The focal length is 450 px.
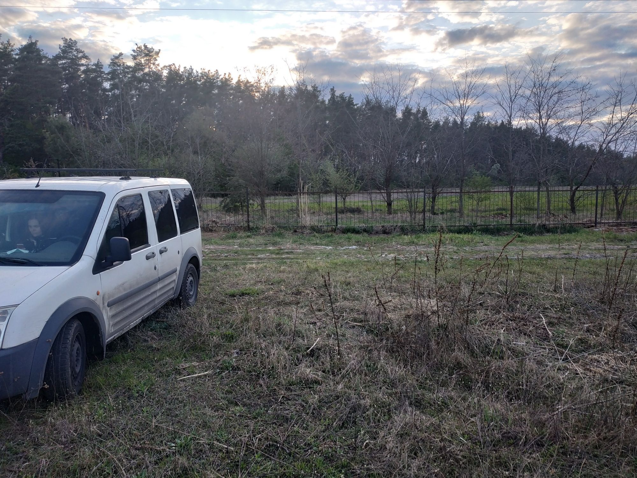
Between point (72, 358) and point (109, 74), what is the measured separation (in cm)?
4385

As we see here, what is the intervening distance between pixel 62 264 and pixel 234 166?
61.3 feet

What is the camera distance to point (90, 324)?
4.11m

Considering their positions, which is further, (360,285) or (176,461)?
(360,285)

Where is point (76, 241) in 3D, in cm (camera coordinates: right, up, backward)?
(-225, -3, -418)

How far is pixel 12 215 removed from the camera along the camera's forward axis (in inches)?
171

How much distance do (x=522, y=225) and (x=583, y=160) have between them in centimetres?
535

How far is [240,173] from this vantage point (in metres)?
20.6

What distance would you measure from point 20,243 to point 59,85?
41.9 meters

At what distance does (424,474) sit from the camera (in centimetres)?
285

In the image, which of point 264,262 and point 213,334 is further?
point 264,262

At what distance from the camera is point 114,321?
4.42 meters

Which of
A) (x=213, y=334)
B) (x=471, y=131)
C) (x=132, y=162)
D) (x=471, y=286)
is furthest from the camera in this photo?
(x=471, y=131)

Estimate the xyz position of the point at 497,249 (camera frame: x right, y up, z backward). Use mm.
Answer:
(4775, -276, -12023)

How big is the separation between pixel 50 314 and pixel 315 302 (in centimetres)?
378

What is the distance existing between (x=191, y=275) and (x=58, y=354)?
10.5 feet

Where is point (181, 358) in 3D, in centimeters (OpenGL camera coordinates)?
(-142, -124, -468)

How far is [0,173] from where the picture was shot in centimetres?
2453

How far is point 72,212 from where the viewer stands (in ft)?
14.5

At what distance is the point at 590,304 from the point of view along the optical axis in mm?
5957

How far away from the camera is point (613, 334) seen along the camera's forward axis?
4.73 meters

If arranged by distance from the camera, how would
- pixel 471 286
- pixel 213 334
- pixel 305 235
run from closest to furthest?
pixel 213 334 < pixel 471 286 < pixel 305 235
